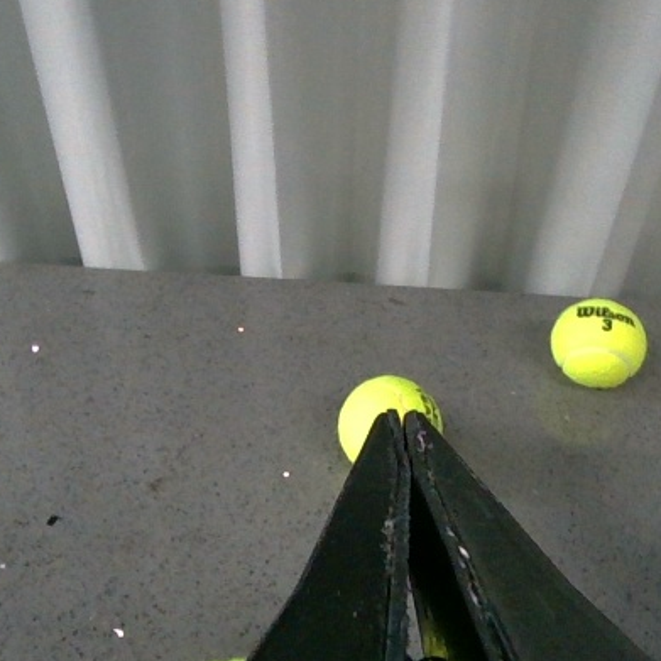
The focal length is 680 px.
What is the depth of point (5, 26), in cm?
54.8
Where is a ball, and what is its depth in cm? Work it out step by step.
Location: (599, 337)
Opposite edges: (551, 344), (646, 344)
Size in pixels = 646 - 551 = 95 px
Real size ~ 6.9 cm
Depth = focal length * real size / size in pixels = 680 * 6.9 / 95 = 49.4 cm
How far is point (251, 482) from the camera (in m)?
0.446
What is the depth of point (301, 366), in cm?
54.6
